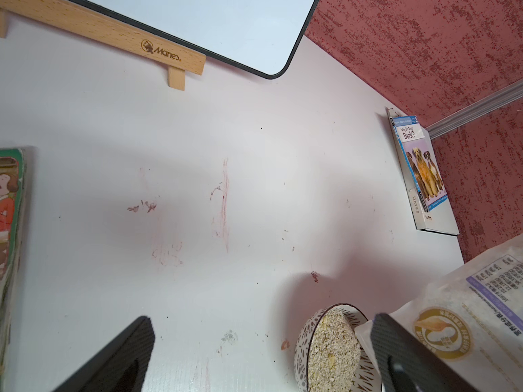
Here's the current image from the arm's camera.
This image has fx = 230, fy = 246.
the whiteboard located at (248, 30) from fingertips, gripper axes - 1.7 centimeters to the left, 12.9 centimeters up and 25.0 centimeters forward
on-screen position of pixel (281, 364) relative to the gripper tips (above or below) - below
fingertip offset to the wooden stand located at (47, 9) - 17.1 centimeters to the left, 13.1 centimeters up and 16.2 centimeters forward
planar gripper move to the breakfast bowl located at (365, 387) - 11.5 centimeters to the right and 20.7 centimeters down
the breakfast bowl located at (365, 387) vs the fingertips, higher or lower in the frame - lower
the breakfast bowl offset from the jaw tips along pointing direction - 7.5 centimeters
